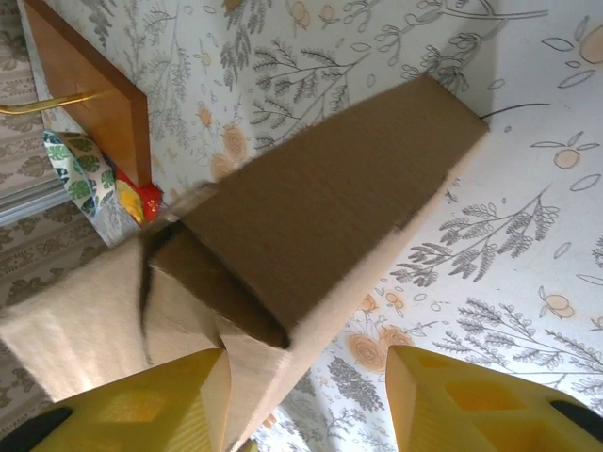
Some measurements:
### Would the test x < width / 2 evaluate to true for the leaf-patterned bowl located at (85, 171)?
yes

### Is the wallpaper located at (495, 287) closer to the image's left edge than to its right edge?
no

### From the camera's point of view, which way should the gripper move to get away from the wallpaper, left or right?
left

